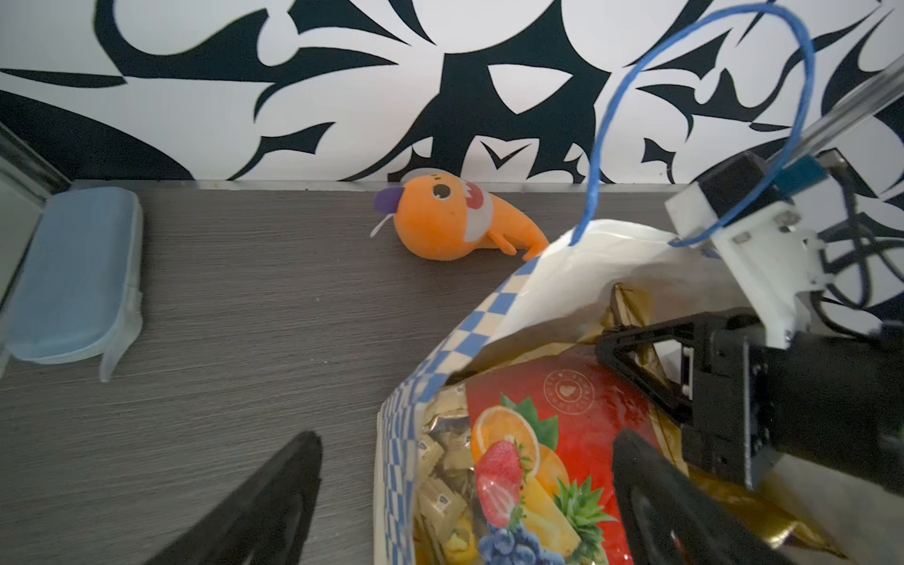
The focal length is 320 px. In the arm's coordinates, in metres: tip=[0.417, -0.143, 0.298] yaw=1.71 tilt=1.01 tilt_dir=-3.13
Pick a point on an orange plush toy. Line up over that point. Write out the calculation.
Orange plush toy: pixel (450, 218)
Going straight down, the gripper lands at: (404, 465)
Offset right in the picture: about 0.025 m
Offset up in the picture: about 0.229 m
Picture right, in the arm's axes = (cos(yaw), sin(yaw)) = (cos(1.71), sin(1.71)) = (-0.139, 0.990)
Picture up, in the arm's axes = (-sin(yaw), cos(yaw)) = (-0.990, -0.139)
Move = offset right * picture right + offset up * picture up = 0.025 * (-0.139, 0.990) + 0.229 * (-0.990, -0.139) = (-0.230, -0.007) m
New position = tip + move = (0.417, -0.143) + (-0.230, -0.007) = (0.187, -0.150) m
Length of the move = sqrt((-0.230)^2 + (-0.007)^2) = 0.230 m
Lined up before the move (within 0.02 m)? 0.230 >= 0.02, so no
